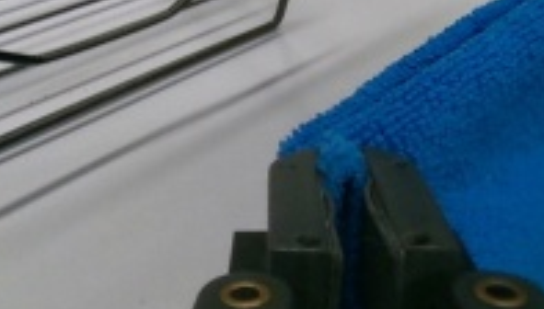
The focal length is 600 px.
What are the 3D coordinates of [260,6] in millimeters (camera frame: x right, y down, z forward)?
(-5, -70, 288)

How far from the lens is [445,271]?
0.07 metres

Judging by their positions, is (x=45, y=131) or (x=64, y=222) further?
(x=45, y=131)

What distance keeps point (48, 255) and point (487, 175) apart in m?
0.13

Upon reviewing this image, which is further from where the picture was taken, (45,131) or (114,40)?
(114,40)

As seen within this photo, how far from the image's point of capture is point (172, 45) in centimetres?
25.9

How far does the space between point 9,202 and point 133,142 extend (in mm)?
48

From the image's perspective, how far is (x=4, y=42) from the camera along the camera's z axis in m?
0.24

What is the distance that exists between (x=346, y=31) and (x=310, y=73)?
0.124 feet

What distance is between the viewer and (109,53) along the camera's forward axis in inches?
9.81

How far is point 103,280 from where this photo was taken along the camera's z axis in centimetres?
18.4

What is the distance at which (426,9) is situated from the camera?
1.019 ft

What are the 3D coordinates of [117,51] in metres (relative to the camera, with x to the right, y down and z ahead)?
(-0.064, -0.043, 0.251)

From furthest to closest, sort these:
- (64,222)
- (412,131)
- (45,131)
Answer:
(45,131) > (64,222) > (412,131)

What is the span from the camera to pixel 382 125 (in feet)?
0.34

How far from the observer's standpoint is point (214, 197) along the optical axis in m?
0.21

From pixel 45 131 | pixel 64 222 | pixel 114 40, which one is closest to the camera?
pixel 64 222

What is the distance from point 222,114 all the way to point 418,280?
17.3 cm

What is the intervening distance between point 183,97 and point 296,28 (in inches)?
2.86

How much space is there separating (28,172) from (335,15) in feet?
0.53

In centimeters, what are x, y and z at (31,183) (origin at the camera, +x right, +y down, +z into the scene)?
(-8.1, 1.0, 20.2)

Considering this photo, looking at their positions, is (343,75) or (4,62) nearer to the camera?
(4,62)

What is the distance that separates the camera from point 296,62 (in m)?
0.27
